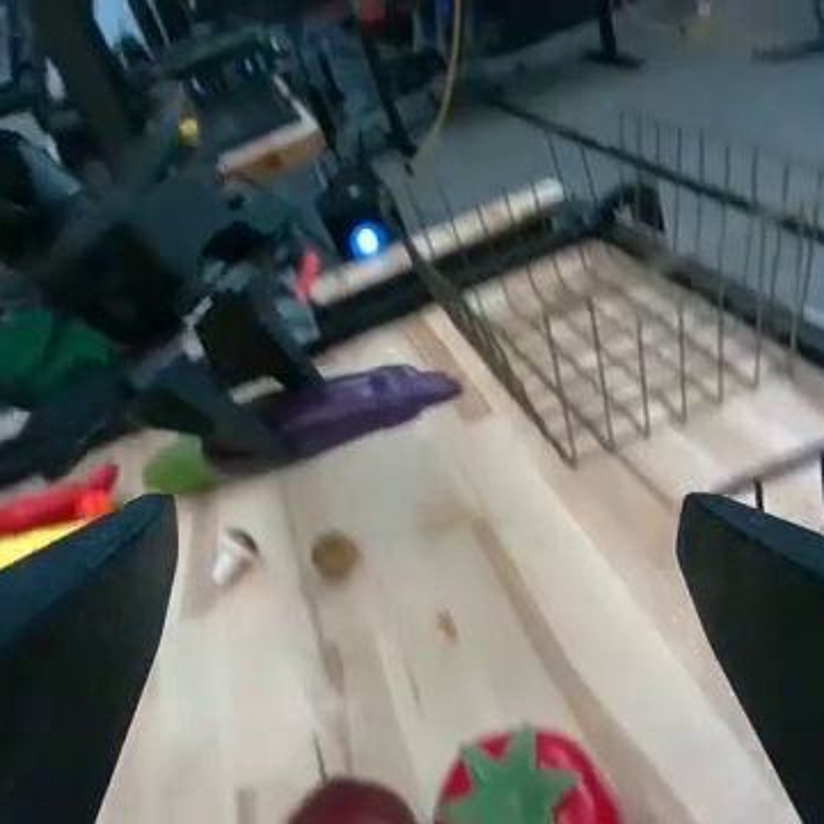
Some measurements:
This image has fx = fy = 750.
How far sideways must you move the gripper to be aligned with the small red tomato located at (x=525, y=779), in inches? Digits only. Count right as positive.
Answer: +1.6
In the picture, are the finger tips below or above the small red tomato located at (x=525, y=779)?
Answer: Above
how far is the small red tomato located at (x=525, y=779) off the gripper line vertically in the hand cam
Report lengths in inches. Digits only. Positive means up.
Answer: -6.0
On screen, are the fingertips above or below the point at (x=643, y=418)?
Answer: Below
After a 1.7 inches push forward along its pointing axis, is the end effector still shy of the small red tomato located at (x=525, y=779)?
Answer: Yes
